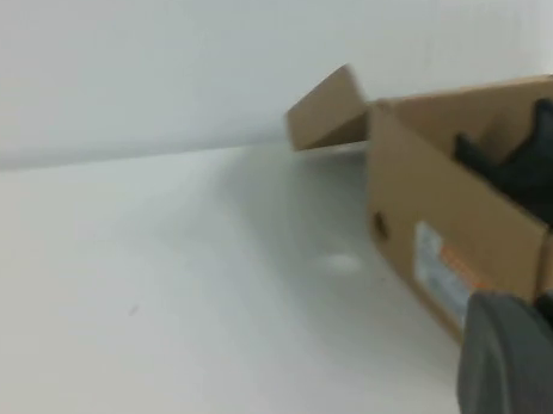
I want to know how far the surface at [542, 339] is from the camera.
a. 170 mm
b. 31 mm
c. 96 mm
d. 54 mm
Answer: c
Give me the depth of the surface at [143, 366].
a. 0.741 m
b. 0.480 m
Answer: b
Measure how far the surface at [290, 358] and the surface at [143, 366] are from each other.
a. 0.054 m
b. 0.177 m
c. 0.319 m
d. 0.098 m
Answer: d
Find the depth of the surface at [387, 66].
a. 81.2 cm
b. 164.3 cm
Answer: a
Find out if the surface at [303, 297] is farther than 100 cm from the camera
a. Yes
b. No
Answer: b
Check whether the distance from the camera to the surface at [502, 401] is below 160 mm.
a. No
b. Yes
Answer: b
